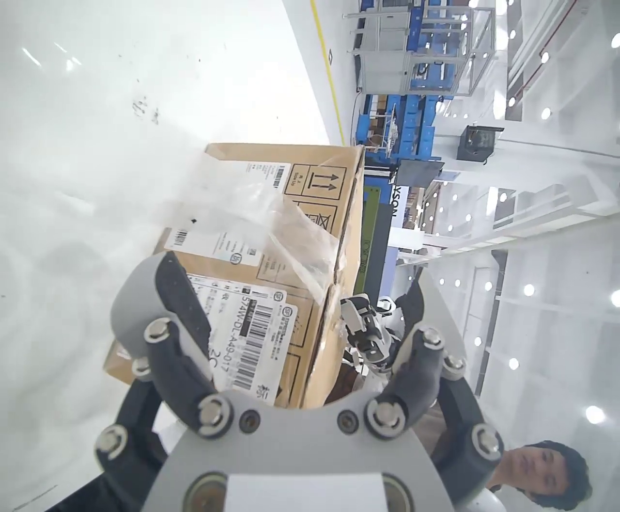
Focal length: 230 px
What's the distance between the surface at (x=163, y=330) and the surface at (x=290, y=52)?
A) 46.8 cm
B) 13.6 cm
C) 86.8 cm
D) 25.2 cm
A)
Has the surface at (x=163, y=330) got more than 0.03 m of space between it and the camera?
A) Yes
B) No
A)
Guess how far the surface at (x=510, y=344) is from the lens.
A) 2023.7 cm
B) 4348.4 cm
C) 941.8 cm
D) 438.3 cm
D)
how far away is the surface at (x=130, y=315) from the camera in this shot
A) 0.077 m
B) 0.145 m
A)
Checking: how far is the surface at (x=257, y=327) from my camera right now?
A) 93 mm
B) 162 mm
B)
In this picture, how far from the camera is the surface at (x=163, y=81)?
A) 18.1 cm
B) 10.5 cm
A)
